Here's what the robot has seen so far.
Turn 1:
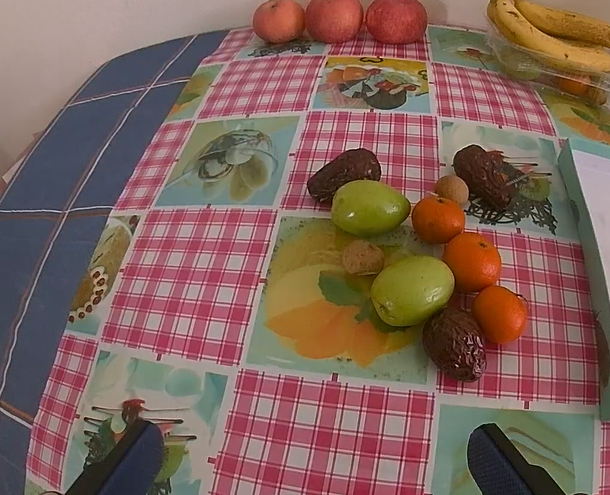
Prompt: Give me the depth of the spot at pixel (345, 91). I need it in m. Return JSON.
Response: {"value_m": 0.359}

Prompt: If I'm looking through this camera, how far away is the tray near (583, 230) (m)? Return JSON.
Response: {"value_m": 0.224}

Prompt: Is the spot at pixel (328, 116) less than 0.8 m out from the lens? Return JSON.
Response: {"value": true}

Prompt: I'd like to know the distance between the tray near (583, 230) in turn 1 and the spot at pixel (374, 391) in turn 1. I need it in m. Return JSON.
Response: {"value_m": 0.203}

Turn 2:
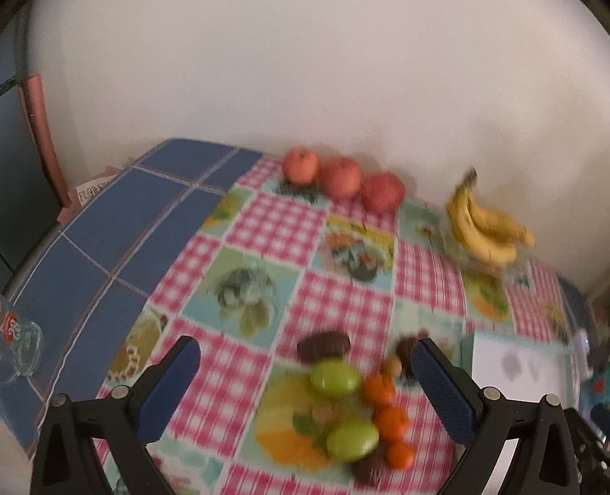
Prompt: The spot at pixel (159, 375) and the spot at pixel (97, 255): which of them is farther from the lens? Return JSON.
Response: {"value": "spot at pixel (97, 255)"}

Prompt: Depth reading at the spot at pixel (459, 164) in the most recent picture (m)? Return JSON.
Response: {"value_m": 0.415}

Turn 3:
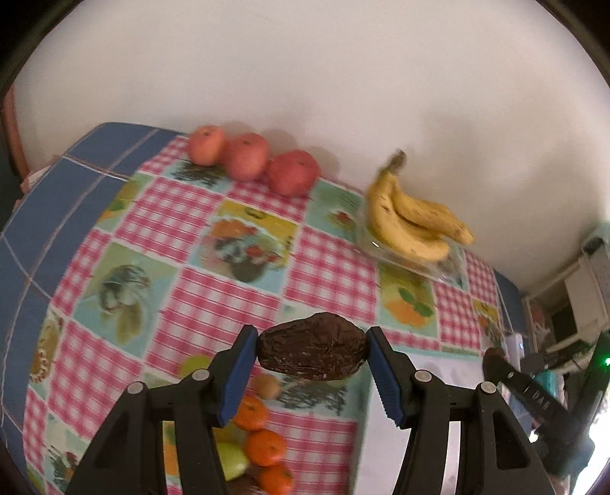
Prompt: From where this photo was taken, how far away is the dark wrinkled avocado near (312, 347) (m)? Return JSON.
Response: {"value_m": 0.109}

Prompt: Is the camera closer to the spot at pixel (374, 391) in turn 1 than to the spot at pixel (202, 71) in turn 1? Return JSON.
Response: {"value": true}

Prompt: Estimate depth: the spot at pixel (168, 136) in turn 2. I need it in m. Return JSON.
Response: {"value_m": 0.564}

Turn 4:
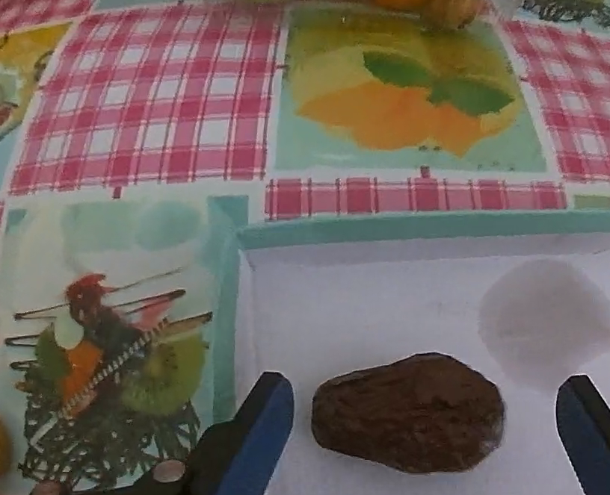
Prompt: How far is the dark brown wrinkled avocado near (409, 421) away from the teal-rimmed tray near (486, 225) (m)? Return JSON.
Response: {"value_m": 0.073}

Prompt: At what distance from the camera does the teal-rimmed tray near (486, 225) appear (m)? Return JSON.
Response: {"value_m": 0.147}

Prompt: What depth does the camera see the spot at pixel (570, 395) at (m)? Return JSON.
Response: {"value_m": 0.086}

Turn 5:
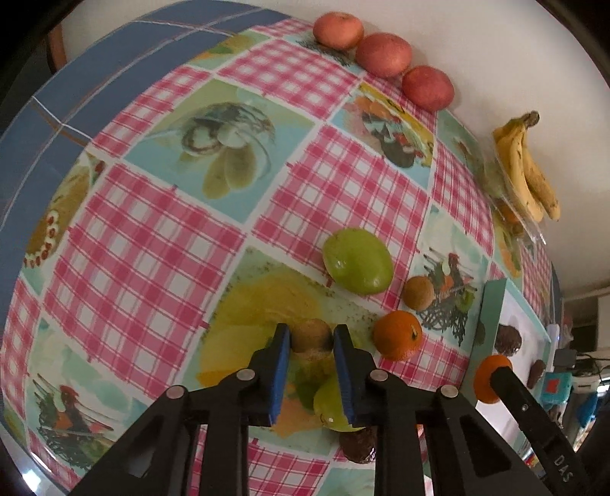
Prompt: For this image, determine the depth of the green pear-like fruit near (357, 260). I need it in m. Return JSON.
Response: {"value_m": 0.132}

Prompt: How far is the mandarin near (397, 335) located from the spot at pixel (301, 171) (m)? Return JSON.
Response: {"value_m": 0.135}

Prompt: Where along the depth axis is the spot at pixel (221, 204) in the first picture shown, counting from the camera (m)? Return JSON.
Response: {"value_m": 0.302}

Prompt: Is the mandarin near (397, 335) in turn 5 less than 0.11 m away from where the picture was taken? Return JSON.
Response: {"value": false}

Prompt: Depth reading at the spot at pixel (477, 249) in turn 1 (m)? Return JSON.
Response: {"value_m": 0.210}

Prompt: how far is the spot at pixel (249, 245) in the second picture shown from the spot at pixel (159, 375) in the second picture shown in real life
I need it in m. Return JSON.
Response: {"value_m": 0.290}

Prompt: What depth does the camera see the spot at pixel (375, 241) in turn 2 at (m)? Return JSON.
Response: {"value_m": 0.390}

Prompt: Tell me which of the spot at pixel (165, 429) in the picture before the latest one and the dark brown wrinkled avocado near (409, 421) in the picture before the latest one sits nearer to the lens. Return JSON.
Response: {"value": "dark brown wrinkled avocado near (409, 421) in the picture before the latest one"}

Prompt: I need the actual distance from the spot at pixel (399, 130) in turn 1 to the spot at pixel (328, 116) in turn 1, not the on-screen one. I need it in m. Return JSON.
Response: {"value_m": 0.069}

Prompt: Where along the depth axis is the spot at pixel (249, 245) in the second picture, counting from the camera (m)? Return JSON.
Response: {"value_m": 0.352}

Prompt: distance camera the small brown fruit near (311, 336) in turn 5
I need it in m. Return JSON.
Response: {"value_m": 0.121}

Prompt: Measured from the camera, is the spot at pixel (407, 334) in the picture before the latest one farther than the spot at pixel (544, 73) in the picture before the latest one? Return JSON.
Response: {"value": false}

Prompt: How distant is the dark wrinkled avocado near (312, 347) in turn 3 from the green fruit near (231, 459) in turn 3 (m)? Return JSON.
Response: {"value_m": 0.153}

